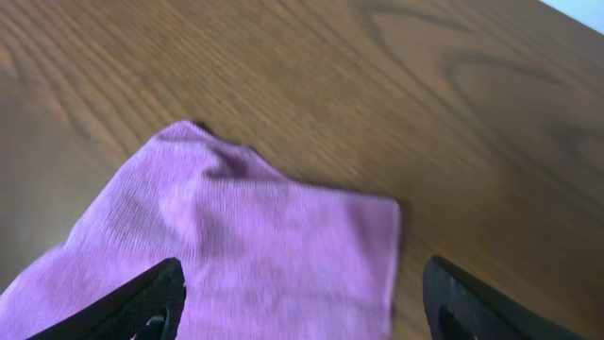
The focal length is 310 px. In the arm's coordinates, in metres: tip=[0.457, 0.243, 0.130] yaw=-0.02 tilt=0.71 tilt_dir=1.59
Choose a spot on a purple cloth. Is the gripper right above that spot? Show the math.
Purple cloth: pixel (281, 244)
Spot straight below the gripper: (305, 266)
Error right in the picture ≈ -0.016 m
Error up in the picture ≈ 0.016 m
Picture right, in the arm's axes = (cos(yaw), sin(yaw)) = (cos(-0.02), sin(-0.02)) = (1.000, -0.020)
Picture up, in the arm's axes = (-sin(yaw), cos(yaw)) = (0.020, 1.000)
Move = error right * picture right + error up * picture up = -0.016 * (1.000, -0.020) + 0.016 * (0.020, 1.000) = (-0.016, 0.016) m
Target = tip + move = (0.457, 0.243) + (-0.016, 0.016) = (0.441, 0.259) m
Distance to move = sqrt((-0.016)^2 + 0.016^2) = 0.023 m
Lined up (within 0.02 m)? 0.023 >= 0.02, so no
